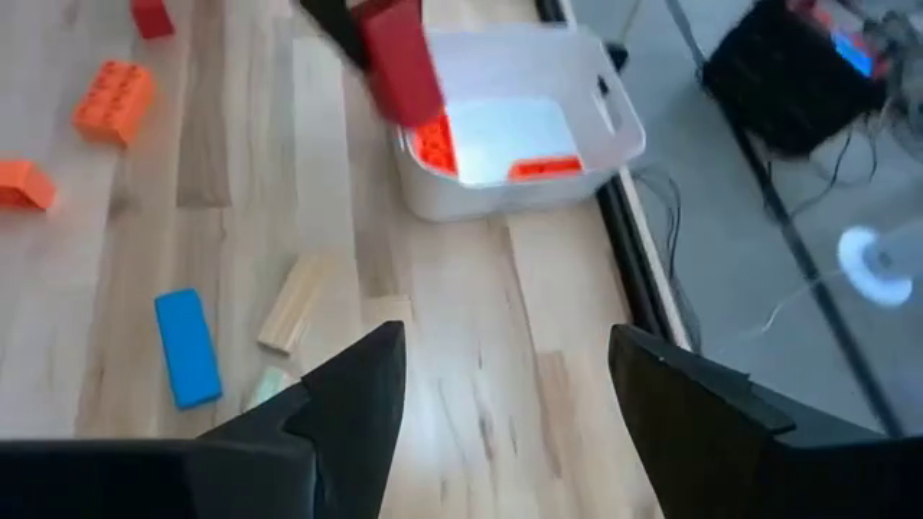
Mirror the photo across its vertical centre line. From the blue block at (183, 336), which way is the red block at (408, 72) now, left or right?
left
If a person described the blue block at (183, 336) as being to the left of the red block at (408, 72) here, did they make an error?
no
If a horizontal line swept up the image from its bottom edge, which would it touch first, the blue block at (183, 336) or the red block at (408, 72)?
the blue block
